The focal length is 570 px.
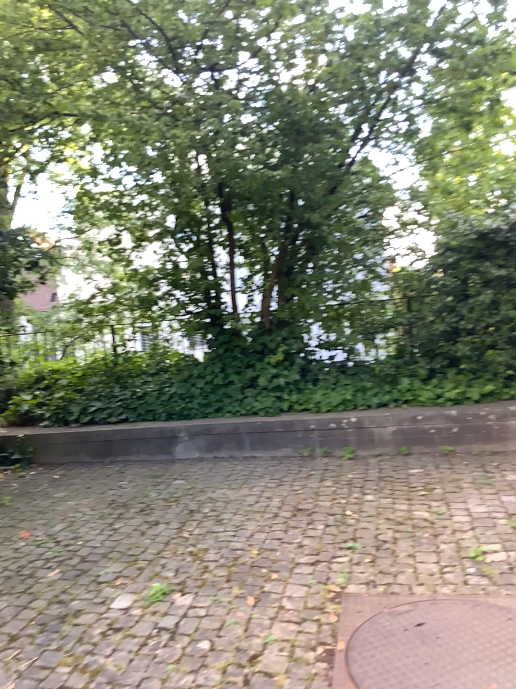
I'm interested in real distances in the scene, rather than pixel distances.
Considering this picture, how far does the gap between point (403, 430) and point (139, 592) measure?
8.95 ft

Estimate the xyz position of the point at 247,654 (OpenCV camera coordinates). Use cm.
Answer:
(-4, 122, 218)

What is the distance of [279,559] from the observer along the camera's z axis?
2982 mm

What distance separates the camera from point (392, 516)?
3.42 m

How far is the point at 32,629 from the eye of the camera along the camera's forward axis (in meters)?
2.42

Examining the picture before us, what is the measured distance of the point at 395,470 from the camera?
4.25 m

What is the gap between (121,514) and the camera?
12.4 ft

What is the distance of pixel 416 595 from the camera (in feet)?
8.30

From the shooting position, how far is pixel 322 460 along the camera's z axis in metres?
4.70

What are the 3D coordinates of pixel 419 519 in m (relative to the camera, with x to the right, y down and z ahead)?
(0.96, 1.07, 3.34)

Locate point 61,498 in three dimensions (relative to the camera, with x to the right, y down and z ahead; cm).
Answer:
(-144, 119, 419)

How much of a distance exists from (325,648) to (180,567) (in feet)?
3.32

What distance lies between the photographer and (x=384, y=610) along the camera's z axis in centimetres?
242

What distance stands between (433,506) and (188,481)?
1.83 metres

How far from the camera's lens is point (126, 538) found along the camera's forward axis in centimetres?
338

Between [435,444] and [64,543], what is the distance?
2.86 m
